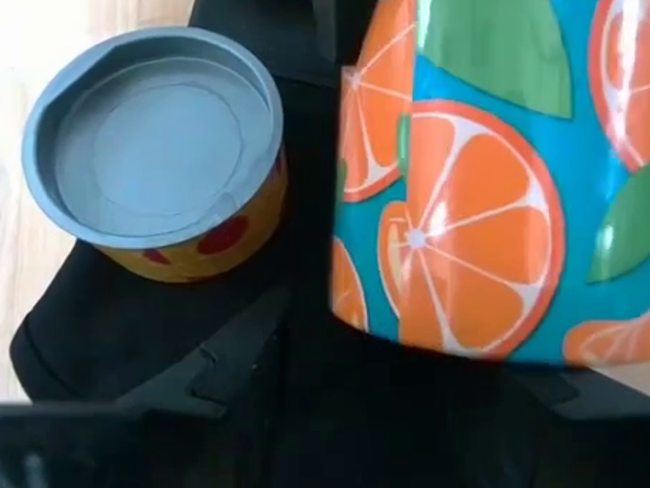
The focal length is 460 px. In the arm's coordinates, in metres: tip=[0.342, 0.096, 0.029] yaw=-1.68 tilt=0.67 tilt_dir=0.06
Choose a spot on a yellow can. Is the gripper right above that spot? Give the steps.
Yellow can: at (164, 155)
Going straight down, the gripper lands at: (364, 309)
Gap right in the image ≈ -0.051 m
Gap up in the image ≈ 0.040 m
Image right, in the arm's axes = (cos(yaw), sin(yaw)) = (cos(-1.68), sin(-1.68)) = (-0.109, -0.994)
Image up, in the arm's axes = (-sin(yaw), cos(yaw)) = (0.994, -0.109)
Move = gap right * image right + gap up * image up = -0.051 * (-0.109, -0.994) + 0.040 * (0.994, -0.109) = (0.045, 0.046) m
Goal = tip + move = (0.342, 0.096) + (0.045, 0.046) = (0.387, 0.142) m
Length of the move = sqrt(0.045^2 + 0.046^2) = 0.064 m
Lined up (within 0.02 m)? 0.064 >= 0.02, so no
